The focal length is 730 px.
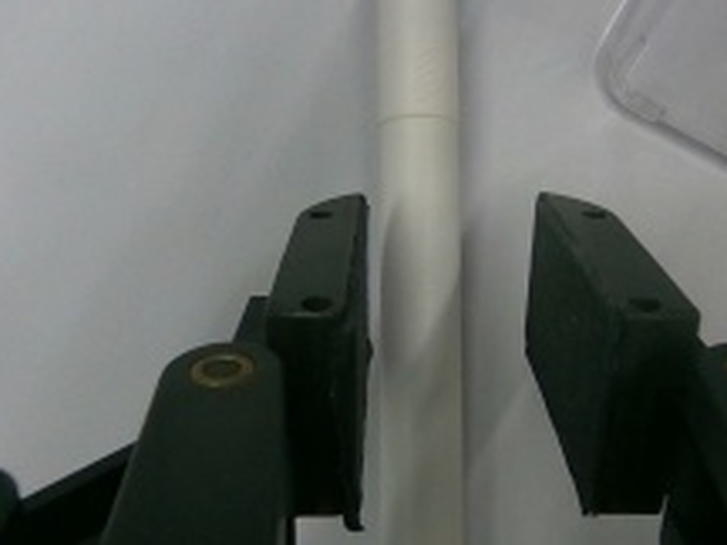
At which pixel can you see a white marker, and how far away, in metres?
(422, 139), 0.113 metres

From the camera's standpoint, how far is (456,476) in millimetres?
110

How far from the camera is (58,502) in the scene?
2.75 inches

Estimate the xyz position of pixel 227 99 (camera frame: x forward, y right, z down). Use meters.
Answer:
(0.129, -0.023, -0.030)

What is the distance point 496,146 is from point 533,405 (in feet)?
0.143

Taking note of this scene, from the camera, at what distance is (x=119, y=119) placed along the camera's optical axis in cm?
13.2

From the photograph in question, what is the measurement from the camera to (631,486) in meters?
0.080

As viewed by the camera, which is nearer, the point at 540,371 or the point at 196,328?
the point at 540,371

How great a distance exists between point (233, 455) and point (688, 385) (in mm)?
46

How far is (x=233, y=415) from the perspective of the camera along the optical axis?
6.8 cm

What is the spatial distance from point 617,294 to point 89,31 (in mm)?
105

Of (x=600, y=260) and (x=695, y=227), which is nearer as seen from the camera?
(x=600, y=260)

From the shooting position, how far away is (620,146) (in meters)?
0.119

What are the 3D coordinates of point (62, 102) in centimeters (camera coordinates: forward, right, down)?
(13.4, -5.3, -3.0)

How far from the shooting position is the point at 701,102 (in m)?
0.118

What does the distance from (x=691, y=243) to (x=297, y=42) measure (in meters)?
0.075

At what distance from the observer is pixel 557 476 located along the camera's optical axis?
117mm
